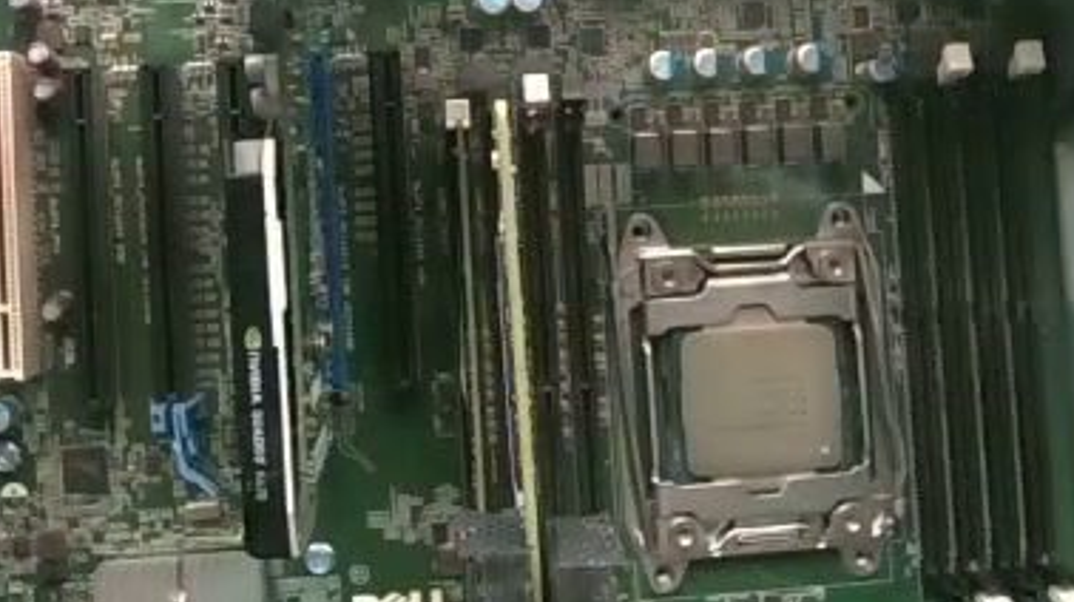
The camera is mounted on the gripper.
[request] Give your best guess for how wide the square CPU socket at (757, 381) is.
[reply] 1.7 inches wide.
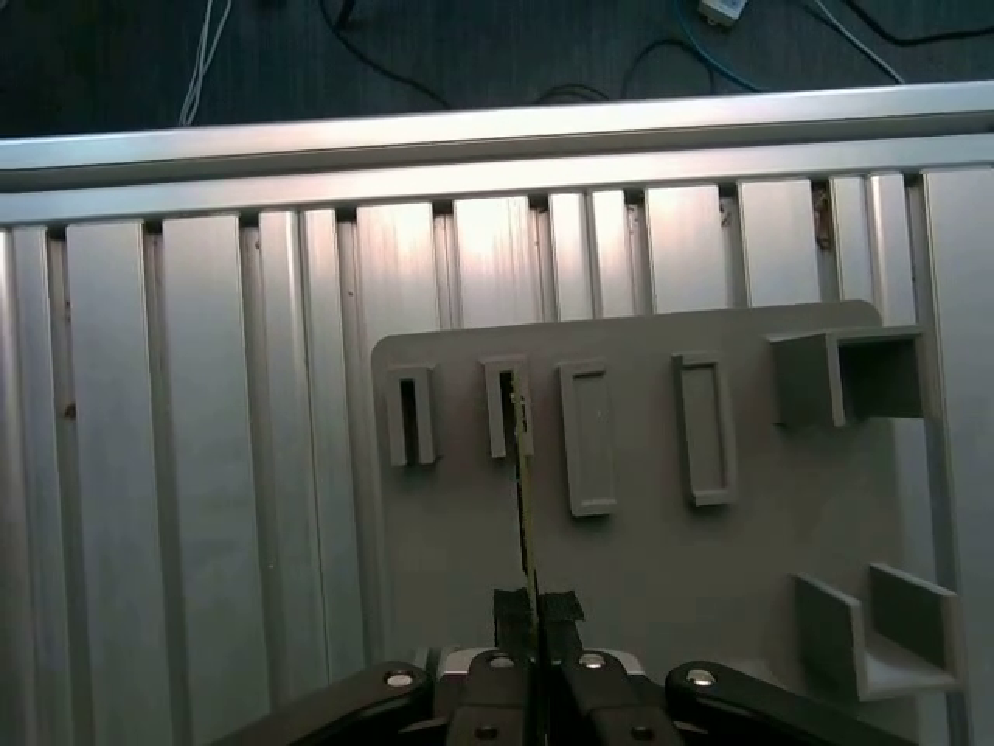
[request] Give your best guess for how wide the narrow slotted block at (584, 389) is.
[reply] 0.7 inches wide.
